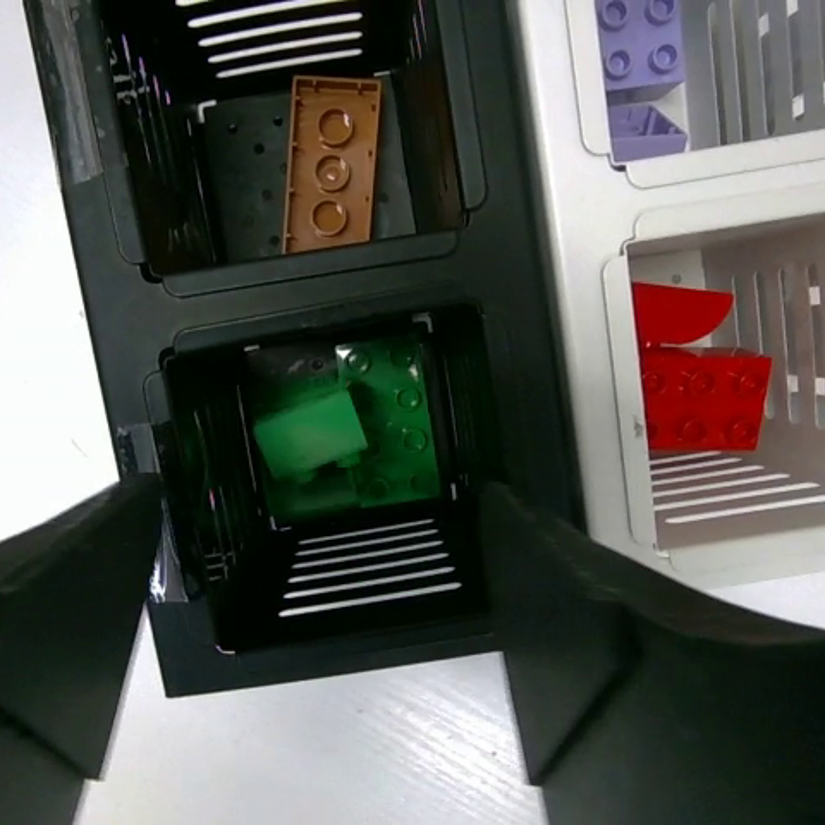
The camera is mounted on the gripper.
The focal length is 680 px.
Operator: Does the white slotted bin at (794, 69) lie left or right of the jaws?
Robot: right
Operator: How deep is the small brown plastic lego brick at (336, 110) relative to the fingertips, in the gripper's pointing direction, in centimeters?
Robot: 15.7 centimeters
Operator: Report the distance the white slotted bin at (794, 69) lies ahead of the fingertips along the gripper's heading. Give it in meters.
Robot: 0.123 meters
